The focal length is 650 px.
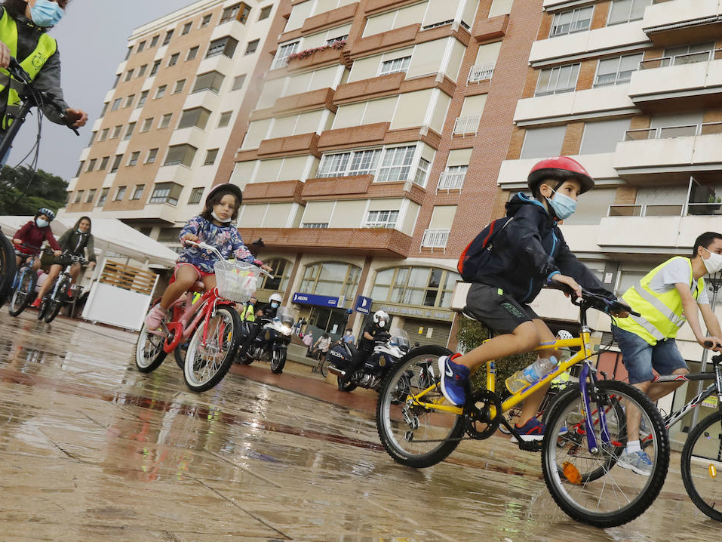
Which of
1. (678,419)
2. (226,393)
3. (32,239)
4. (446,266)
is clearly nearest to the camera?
(678,419)

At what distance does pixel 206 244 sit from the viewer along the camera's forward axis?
17.8ft

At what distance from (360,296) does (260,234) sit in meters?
8.73

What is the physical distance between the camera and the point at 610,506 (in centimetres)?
324

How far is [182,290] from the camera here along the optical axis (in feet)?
18.3

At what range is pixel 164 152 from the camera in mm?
44764

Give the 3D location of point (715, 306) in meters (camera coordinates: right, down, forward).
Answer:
(10.82, 1.05, 20.67)

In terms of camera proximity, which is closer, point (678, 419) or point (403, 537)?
point (403, 537)

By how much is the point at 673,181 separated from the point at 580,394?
2272 centimetres

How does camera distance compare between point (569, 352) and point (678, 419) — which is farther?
point (678, 419)

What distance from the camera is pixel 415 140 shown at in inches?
1172

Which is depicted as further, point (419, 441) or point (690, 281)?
point (690, 281)

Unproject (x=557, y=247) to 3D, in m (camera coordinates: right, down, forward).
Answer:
(1.22, -0.15, 4.14)

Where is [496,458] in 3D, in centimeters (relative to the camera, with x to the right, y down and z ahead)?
(121, 168, 599)

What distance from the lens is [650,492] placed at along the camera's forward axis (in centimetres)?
309

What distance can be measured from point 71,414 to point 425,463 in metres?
2.04

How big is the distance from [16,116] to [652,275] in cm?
490

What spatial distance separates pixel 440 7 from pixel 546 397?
30.8 m

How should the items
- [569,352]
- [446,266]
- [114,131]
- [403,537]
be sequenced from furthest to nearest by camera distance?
[114,131] > [446,266] > [569,352] > [403,537]

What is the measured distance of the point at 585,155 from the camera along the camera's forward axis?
84.4ft

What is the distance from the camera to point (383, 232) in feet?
96.6

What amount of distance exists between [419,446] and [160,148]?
4487 cm

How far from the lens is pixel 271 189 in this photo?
1409 inches
